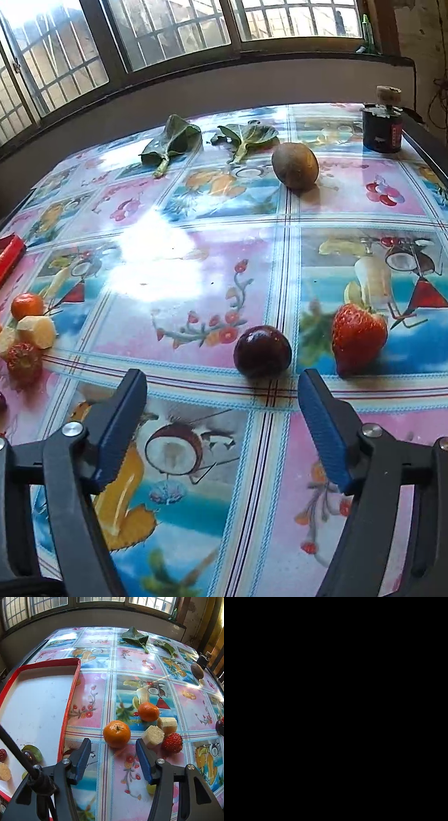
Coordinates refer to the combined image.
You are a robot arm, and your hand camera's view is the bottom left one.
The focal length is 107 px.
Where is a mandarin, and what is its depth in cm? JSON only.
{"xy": [116, 733], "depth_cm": 12.6}
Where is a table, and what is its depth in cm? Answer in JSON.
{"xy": [149, 664], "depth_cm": 25.8}
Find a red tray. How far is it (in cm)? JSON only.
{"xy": [69, 699], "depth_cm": 14.4}
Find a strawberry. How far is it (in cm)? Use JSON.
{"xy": [172, 742], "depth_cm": 13.0}
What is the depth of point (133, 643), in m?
0.33
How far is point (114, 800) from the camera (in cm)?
10.5
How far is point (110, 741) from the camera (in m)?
0.13
